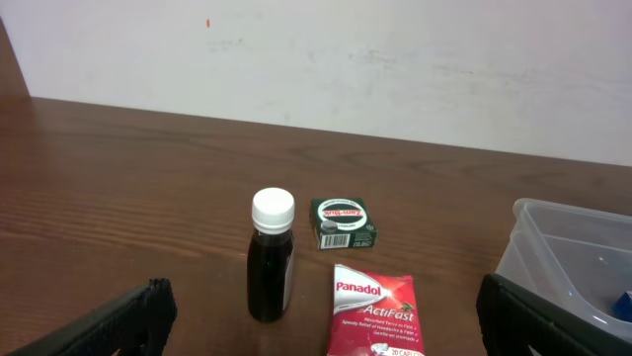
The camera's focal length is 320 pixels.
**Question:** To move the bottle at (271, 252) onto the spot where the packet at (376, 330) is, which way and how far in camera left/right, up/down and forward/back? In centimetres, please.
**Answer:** 7.6 centimeters right / 5.8 centimeters down / 0.4 centimeters forward

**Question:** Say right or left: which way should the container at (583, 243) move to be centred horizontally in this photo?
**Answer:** left

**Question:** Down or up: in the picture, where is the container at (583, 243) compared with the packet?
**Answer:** up

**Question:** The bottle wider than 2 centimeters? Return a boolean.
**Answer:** true

